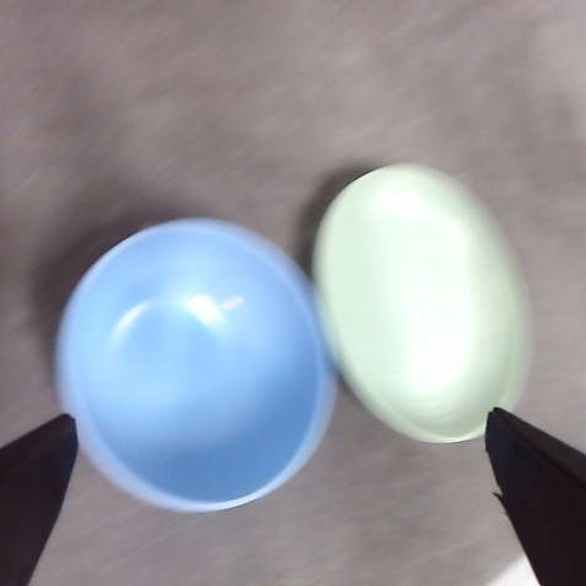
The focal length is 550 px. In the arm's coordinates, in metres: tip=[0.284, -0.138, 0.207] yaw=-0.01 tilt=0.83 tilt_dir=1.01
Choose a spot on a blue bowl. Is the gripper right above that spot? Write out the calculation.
Blue bowl: pixel (197, 375)
Going straight down, the gripper lands at: (97, 457)
Offset right in the picture ≈ 0.050 m
Offset up in the picture ≈ 0.045 m
Picture right, in the arm's axes = (cos(yaw), sin(yaw)) = (cos(-0.01), sin(-0.01)) = (1.000, -0.010)
Picture up, in the arm's axes = (-sin(yaw), cos(yaw)) = (0.010, 1.000)
Move = offset right × picture right + offset up × picture up = 0.050 × (1.000, -0.010) + 0.045 × (0.010, 1.000) = (0.050, 0.044) m
New position = tip + move = (0.284, -0.138) + (0.050, 0.044) = (0.334, -0.094) m
Distance to move = √(0.050² + 0.044²) = 0.067 m
Lined up (within 0.02 m)? 0.067 ≥ 0.02, so no
